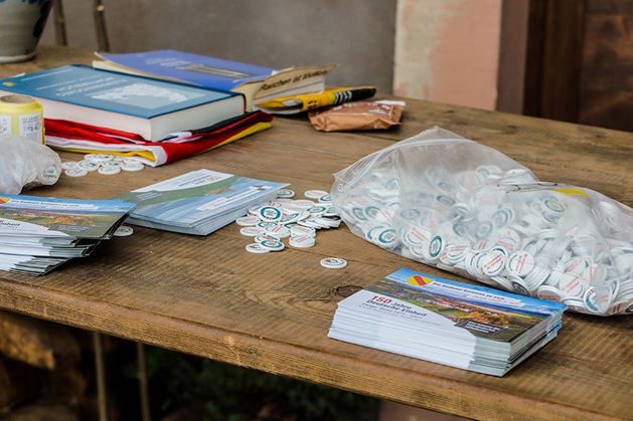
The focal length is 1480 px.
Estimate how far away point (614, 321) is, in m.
1.359
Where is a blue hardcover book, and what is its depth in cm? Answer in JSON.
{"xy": [192, 67], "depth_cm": 203.4}
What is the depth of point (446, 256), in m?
1.415
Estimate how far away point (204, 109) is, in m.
1.810
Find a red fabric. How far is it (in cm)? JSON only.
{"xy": [169, 148], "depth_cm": 171.1}
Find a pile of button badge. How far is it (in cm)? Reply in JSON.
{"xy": [499, 234], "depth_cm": 140.5}
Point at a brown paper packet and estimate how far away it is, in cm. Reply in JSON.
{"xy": [358, 116], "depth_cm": 189.7}
